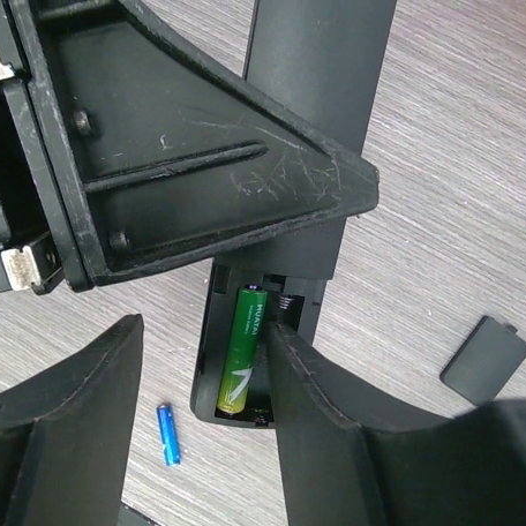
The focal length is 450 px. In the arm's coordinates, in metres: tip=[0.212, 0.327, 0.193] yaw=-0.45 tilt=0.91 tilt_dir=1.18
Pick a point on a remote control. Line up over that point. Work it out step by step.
Remote control: at (302, 92)
Where the gripper would land: (203, 330)
Error right in the picture ≈ 0.030 m
Error up in the picture ≈ 0.067 m
Picture right, in the arm's axes = (cos(yaw), sin(yaw)) = (cos(-0.45), sin(-0.45)) = (0.900, -0.435)
Picture up, in the arm's axes = (-sin(yaw), cos(yaw)) = (0.435, 0.900)
Move = error right × picture right + error up × picture up = 0.030 × (0.900, -0.435) + 0.067 × (0.435, 0.900) = (0.056, 0.047) m
Goal = tip + move = (0.212, 0.327) + (0.056, 0.047) = (0.268, 0.374) m
Length of the move = √(0.056² + 0.047²) = 0.073 m
Lined up before the move (within 0.02 m)? 0.073 ≥ 0.02, so no
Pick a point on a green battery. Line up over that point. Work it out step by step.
Green battery: at (242, 352)
Where the gripper would land: (203, 330)
Error right in the picture ≈ 0.013 m
Error up in the picture ≈ -0.006 m
Picture right, in the arm's axes = (cos(yaw), sin(yaw)) = (cos(-0.45), sin(-0.45)) = (0.900, -0.435)
Picture up, in the arm's axes = (-sin(yaw), cos(yaw)) = (0.435, 0.900)
Move = error right × picture right + error up × picture up = 0.013 × (0.900, -0.435) + (-0.006) × (0.435, 0.900) = (0.009, -0.011) m
Goal = tip + move = (0.212, 0.327) + (0.009, -0.011) = (0.221, 0.316) m
Length of the move = √(0.009² + (-0.011)²) = 0.014 m
Lined up before the move (within 0.02 m)? 0.014 < 0.02, so yes
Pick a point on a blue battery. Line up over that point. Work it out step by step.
Blue battery: at (170, 434)
Where the gripper would land: (203, 330)
Error right in the picture ≈ -0.041 m
Error up in the picture ≈ -0.088 m
Picture right, in the arm's axes = (cos(yaw), sin(yaw)) = (cos(-0.45), sin(-0.45)) = (0.900, -0.435)
Picture up, in the arm's axes = (-sin(yaw), cos(yaw)) = (0.435, 0.900)
Move = error right × picture right + error up × picture up = -0.041 × (0.900, -0.435) + (-0.088) × (0.435, 0.900) = (-0.075, -0.061) m
Goal = tip + move = (0.212, 0.327) + (-0.075, -0.061) = (0.137, 0.266) m
Length of the move = √((-0.075)² + (-0.061)²) = 0.097 m
Lined up before the move (within 0.02 m)? 0.097 ≥ 0.02, so no
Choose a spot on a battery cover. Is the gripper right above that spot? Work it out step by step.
Battery cover: at (485, 360)
Where the gripper would land: (203, 330)
Error right in the picture ≈ 0.179 m
Error up in the picture ≈ -0.035 m
Picture right, in the arm's axes = (cos(yaw), sin(yaw)) = (cos(-0.45), sin(-0.45)) = (0.900, -0.435)
Picture up, in the arm's axes = (-sin(yaw), cos(yaw)) = (0.435, 0.900)
Move = error right × picture right + error up × picture up = 0.179 × (0.900, -0.435) + (-0.035) × (0.435, 0.900) = (0.146, -0.109) m
Goal = tip + move = (0.212, 0.327) + (0.146, -0.109) = (0.358, 0.218) m
Length of the move = √(0.146² + (-0.109)²) = 0.182 m
Lined up (within 0.02 m)? 0.182 ≥ 0.02, so no
